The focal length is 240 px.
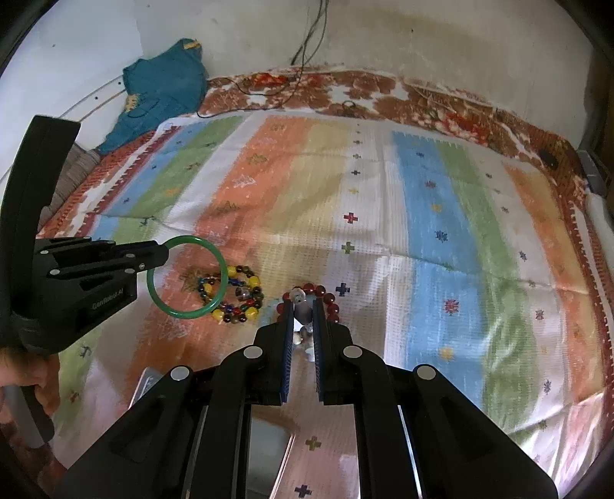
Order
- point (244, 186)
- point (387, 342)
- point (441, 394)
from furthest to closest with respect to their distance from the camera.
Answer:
point (244, 186), point (387, 342), point (441, 394)

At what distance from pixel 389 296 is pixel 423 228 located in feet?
0.422

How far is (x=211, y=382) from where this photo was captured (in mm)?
65

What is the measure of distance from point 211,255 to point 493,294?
0.396 meters

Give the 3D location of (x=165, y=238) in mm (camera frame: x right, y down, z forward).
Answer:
(-218, -19, 318)

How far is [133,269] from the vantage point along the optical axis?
12.3cm

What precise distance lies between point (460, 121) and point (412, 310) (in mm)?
648

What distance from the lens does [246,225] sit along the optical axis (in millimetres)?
331

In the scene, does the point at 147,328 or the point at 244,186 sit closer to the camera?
the point at 147,328

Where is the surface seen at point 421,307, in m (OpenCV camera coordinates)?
(0.133, 0.065, 0.246)

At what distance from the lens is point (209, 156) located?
448 millimetres

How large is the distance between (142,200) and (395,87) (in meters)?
0.785

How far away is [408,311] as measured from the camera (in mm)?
245

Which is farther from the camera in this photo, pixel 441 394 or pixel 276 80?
pixel 276 80

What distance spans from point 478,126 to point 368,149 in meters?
0.451

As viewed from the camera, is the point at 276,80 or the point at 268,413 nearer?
the point at 268,413

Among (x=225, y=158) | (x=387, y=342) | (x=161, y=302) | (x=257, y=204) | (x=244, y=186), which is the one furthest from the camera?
(x=225, y=158)

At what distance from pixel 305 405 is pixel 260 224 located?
0.240 m

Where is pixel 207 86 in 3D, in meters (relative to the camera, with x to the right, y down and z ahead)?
(-0.392, -0.648, 0.705)

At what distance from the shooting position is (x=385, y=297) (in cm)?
25.5

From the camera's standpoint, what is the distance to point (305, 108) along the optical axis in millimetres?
576

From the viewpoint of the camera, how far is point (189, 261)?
0.976 feet

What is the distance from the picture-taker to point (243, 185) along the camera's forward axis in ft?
1.258
